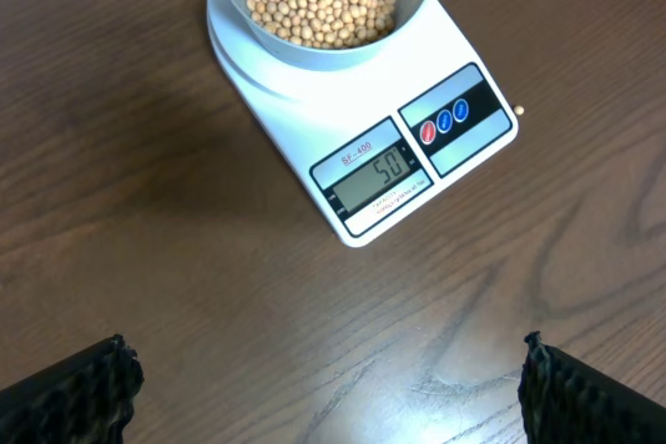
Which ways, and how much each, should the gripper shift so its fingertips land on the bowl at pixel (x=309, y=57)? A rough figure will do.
1 cm left, 6 cm up and 16 cm forward in the gripper frame.
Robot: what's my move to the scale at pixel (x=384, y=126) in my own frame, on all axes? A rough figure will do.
Looks like 3 cm right, 1 cm up and 20 cm forward.
